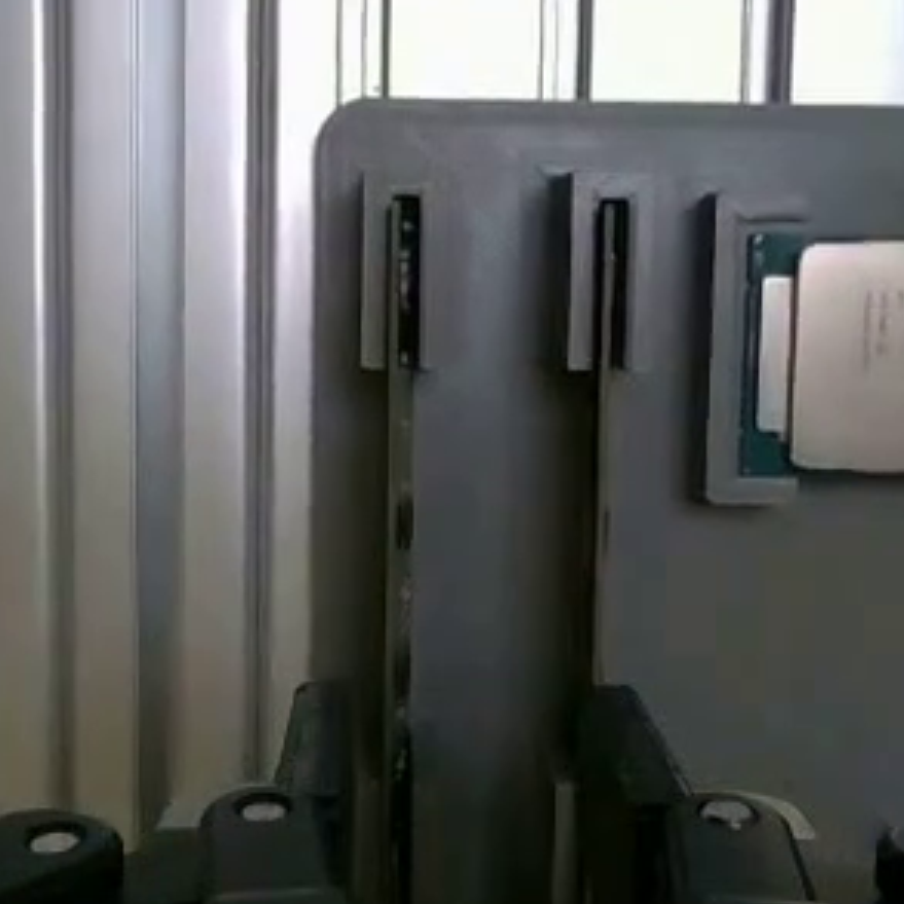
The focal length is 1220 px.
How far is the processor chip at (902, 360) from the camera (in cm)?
22.2
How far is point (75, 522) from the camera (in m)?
0.244
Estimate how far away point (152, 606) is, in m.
0.245
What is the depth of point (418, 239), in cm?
21.3
